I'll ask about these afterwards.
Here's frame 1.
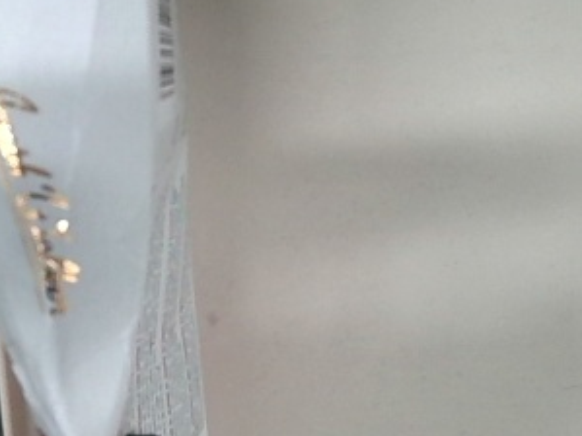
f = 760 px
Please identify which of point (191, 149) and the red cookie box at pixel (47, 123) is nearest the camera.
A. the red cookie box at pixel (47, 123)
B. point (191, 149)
A. the red cookie box at pixel (47, 123)
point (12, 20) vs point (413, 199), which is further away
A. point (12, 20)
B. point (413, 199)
B. point (413, 199)
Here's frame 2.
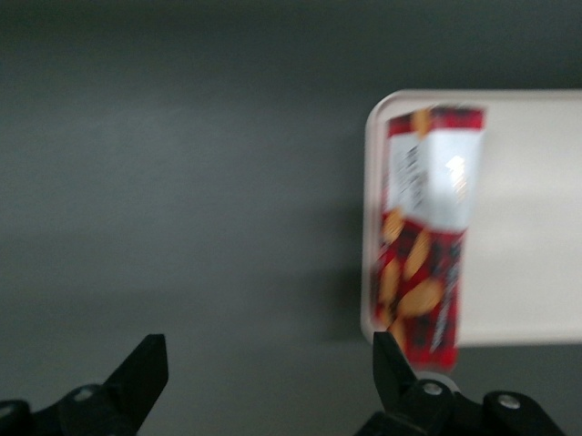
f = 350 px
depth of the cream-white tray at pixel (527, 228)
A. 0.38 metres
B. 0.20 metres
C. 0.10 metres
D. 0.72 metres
A. 0.38 metres
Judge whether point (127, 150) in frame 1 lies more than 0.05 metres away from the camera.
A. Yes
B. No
A. Yes
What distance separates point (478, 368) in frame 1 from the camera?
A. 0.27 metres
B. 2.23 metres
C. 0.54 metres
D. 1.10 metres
A. 0.27 metres
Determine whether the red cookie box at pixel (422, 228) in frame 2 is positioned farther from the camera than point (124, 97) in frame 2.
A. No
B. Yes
A. No
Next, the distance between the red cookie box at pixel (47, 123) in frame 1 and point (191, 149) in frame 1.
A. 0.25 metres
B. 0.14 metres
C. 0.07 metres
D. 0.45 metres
B. 0.14 metres
